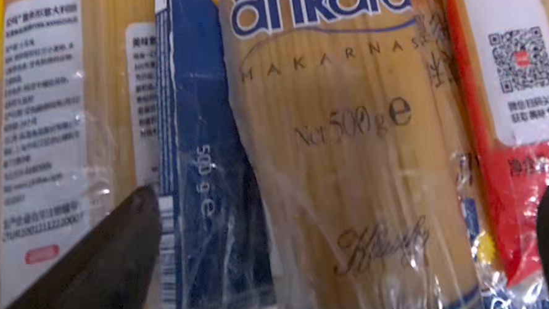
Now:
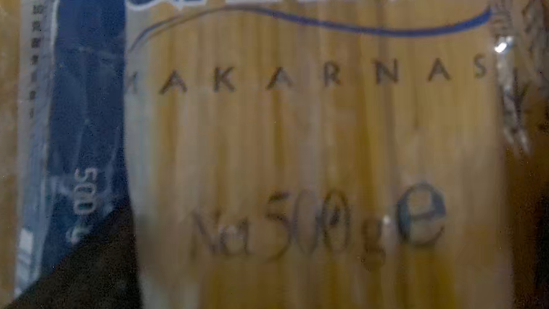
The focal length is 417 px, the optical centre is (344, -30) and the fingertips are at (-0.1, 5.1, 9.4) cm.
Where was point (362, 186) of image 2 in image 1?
[371, 102]
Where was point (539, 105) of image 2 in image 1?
[441, 67]
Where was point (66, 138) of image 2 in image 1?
[189, 129]
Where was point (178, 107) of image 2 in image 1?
[276, 81]
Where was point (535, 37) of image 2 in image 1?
[437, 34]
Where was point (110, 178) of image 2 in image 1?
[217, 151]
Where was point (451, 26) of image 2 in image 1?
[399, 25]
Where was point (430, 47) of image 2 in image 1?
[391, 35]
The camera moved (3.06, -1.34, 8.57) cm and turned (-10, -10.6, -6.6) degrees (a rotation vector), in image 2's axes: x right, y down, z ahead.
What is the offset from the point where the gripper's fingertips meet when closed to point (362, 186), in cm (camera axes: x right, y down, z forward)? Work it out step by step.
In image 1: (371, 102)
Lens distortion: small
With the camera's turn undone = (371, 102) rotated by (10, 10.6, 6.6) degrees = (436, 34)
Shift in y = 34 - 186 = -152 px
Pixels from centre = 34 - (-30) = 64 px
Depth = (focal length × move down - pixels from centre × move ahead) / shift = (417 × (-1.34) - 64 × 8.57) / (-152) = (-558.78 - 548.48) / (-152) = -1107.26 / (-152) = 7.3 cm
Right of the camera ≈ 0.3 cm
Down from the camera ≈ 3.5 cm
Offset = (right, down, depth) - fingertips = (0.3, 3.5, 7.3) - (-0.1, 5.1, 9.4) = (0.4, -1.6, -2.1) cm
Between the fingers? no
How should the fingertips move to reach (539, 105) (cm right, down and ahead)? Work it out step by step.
In image 1: (441, 67)
Lens distortion: small
With the camera's turn undone = (441, 67) rotated by (10, 10.6, 6.6) degrees = (515, 11)
Shift in y = 11 - 105 = -94 px
Pixels from centre = 11 - (-30) = 41 px
Depth = (focal length × move down - pixels from centre × move ahead) / shift = (417 × (-1.34) - 41 × 8.57) / (-94) = (-558.78 - 351.37) / (-94) = -910.15 / (-94) = 9.7 cm
Right of the camera ≈ 4.5 cm
Down from the camera ≈ 2.9 cm
Offset = (right, down, depth) - fingertips = (4.5, 2.9, 9.7) - (-0.1, 5.1, 9.4) = (4.6, -2.2, 0.3) cm
Between the fingers? no
